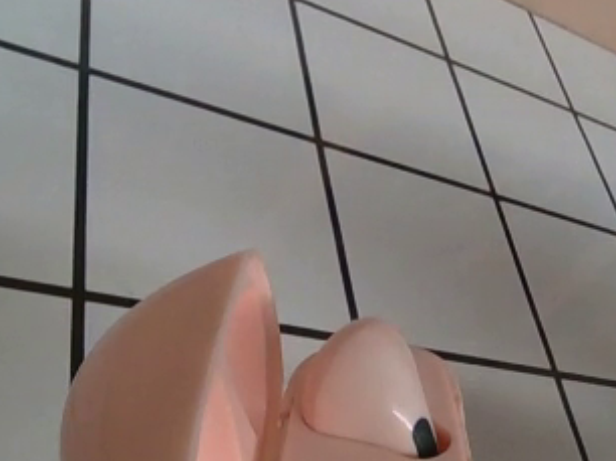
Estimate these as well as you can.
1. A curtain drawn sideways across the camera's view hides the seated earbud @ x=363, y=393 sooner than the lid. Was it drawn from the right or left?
right
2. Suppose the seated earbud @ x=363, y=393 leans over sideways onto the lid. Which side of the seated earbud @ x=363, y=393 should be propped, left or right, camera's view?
left
